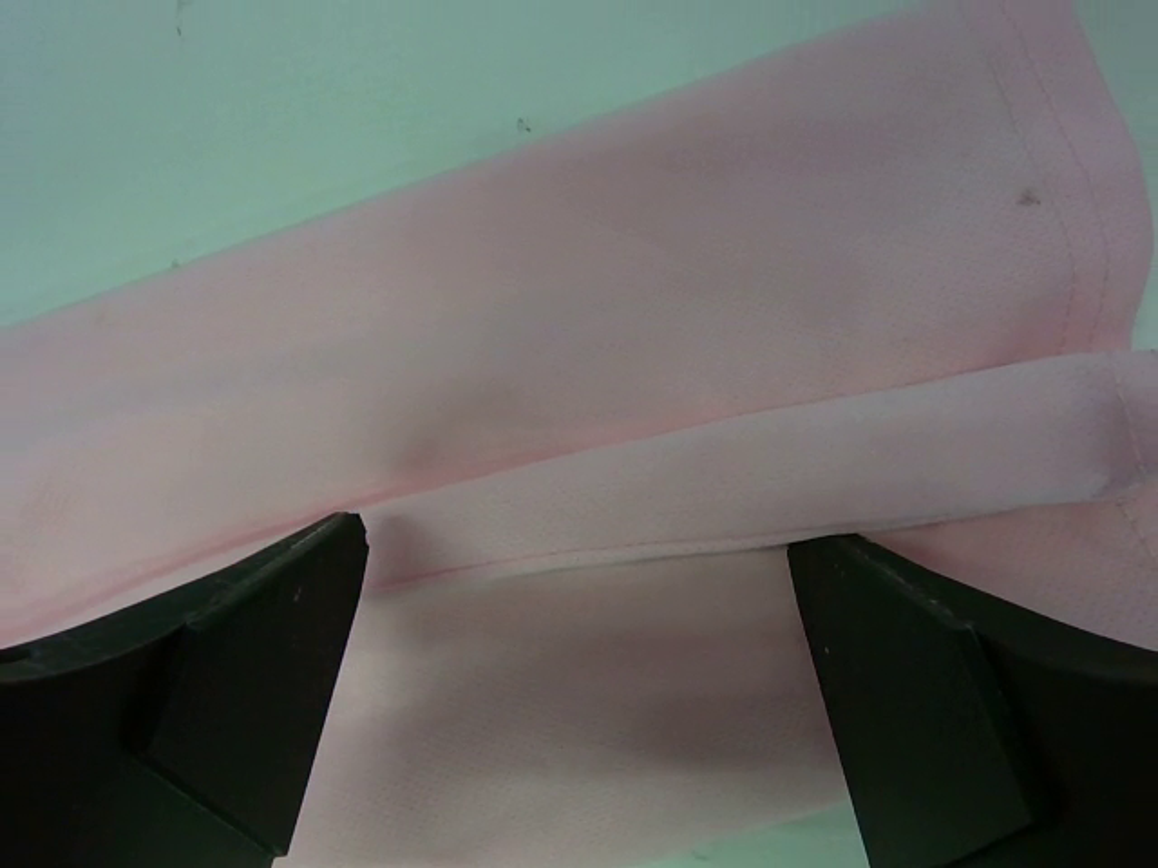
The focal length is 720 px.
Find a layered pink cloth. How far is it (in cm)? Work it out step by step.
Pixel: (818, 293)
Edges: (484, 163), (723, 831)
Size in the image = sqrt((723 - 484)**2 + (831 - 163)**2) = 709 px
Physical size ~ 16.0 cm
Depth = focal length * physical size / size in the image = 720 * 16.0 / 709 = 16.2 cm
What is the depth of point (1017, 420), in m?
0.140
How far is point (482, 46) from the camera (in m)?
0.175
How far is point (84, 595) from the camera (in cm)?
17.8
